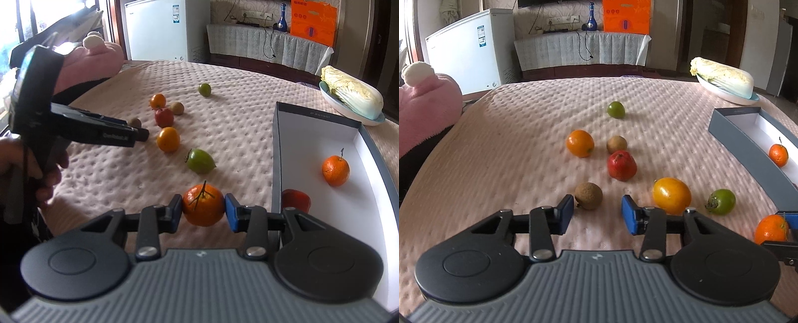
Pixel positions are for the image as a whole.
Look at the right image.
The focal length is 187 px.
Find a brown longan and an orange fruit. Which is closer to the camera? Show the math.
Brown longan: pixel (588, 195), depth ≈ 16.1 cm
Orange fruit: pixel (579, 143), depth ≈ 21.4 cm
Compare the depths: 16.1 < 21.4
Closer: brown longan
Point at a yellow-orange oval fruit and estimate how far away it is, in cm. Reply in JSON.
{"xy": [672, 195], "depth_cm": 15.2}
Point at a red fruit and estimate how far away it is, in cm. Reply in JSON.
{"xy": [621, 165], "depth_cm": 18.5}
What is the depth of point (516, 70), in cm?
166.4
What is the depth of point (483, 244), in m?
0.06
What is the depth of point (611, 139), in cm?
22.3
